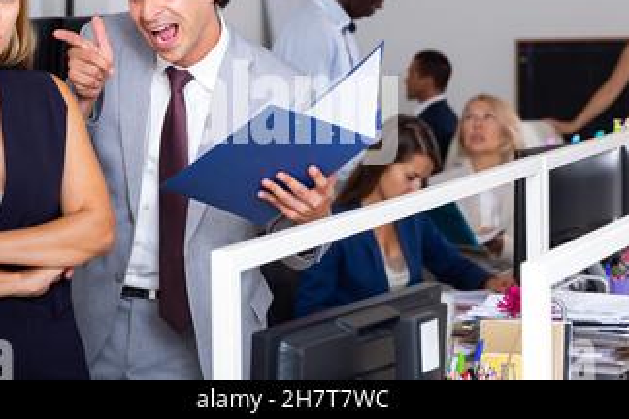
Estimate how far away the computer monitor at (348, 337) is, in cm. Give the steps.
Endpoints: (253, 335), (447, 332)
True size ~ 25.6 cm
Size in pixels = sqrt((447 - 253)**2 + (335 - 332)**2) = 194 px
Focal length ~ 1370 px
Distance = focal length * true size / size in pixels = 1370 * 25.6 / 194 = 180.8 cm
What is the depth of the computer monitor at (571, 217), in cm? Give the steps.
Endpoints: (620, 150), (516, 272)
True size ~ 41.9 cm
Size in pixels = sqrt((620 - 516)**2 + (272 - 150)**2) = 160 px
Distance = focal length * true size / size in pixels = 1370 * 41.9 / 160 = 358.8 cm
